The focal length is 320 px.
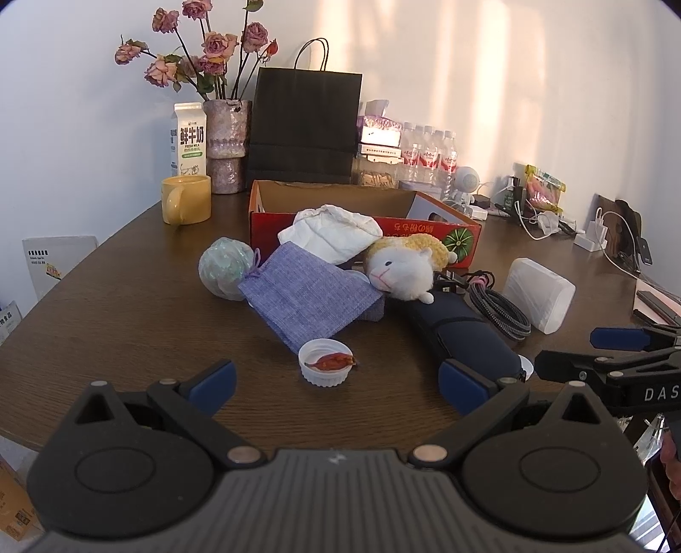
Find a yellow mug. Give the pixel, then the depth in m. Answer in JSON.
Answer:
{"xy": [185, 198], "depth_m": 0.490}

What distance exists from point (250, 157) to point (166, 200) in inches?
11.47

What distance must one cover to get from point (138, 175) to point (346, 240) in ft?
2.599

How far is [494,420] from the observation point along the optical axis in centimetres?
6.9

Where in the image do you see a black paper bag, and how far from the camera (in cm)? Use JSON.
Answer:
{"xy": [304, 123], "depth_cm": 68.9}

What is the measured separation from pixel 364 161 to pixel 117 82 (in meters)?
0.786

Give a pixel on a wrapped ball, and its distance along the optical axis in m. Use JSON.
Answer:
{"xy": [225, 268], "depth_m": 0.296}

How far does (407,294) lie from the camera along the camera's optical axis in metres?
0.297

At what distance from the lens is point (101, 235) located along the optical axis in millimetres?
831

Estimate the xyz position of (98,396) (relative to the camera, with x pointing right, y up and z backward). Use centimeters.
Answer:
(-7.1, -3.3, -7.0)

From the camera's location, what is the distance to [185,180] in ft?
1.771

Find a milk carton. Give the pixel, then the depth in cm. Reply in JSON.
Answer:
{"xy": [187, 140], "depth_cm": 61.0}

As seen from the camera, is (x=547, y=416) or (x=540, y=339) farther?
(x=540, y=339)

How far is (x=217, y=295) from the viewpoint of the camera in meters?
0.311

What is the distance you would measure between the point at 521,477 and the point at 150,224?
62.7 centimetres

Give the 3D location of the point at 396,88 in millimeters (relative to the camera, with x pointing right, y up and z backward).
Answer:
(163, 552, -764)

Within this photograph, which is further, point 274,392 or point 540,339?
point 540,339

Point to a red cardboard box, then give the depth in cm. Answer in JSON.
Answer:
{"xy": [427, 227], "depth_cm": 41.4}

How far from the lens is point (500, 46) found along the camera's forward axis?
2.313 ft

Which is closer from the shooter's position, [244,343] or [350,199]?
[244,343]

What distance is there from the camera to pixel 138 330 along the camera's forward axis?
0.257 metres

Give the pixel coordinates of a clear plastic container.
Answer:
(538,293)

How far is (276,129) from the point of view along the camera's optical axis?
689 millimetres
